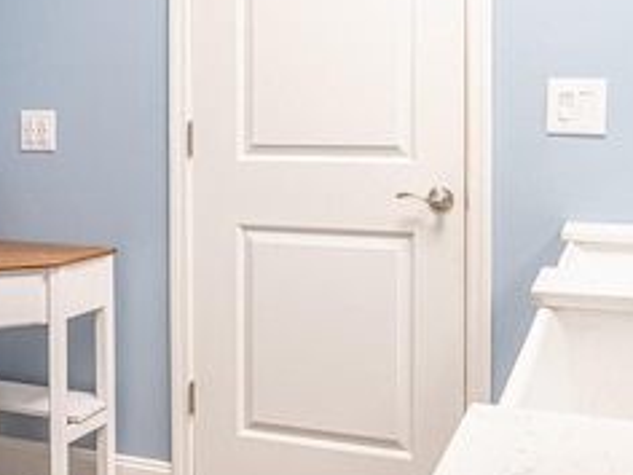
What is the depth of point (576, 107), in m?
1.970
